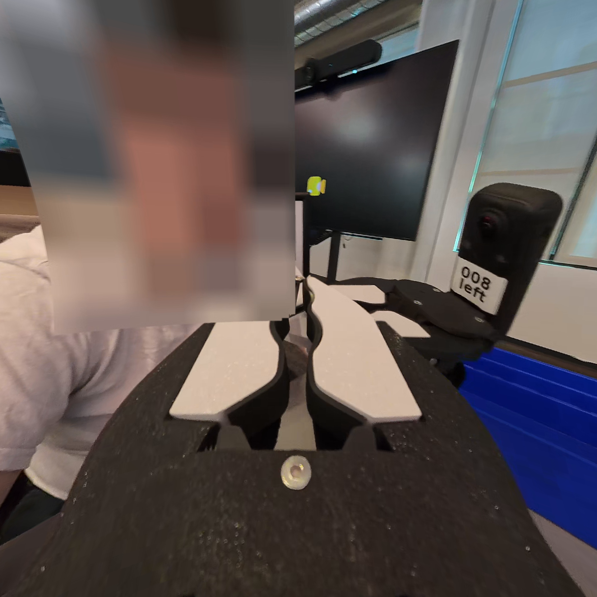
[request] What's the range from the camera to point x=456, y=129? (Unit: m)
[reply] That's 2.200 metres.
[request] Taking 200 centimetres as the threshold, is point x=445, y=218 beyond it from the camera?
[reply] Yes
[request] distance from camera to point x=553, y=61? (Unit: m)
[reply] 1.893 metres, roughly.
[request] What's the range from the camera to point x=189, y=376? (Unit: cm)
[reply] Approximately 7.2 centimetres.
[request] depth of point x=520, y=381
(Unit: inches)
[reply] Roughly 17.1 inches.
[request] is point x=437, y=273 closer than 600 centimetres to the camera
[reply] Yes
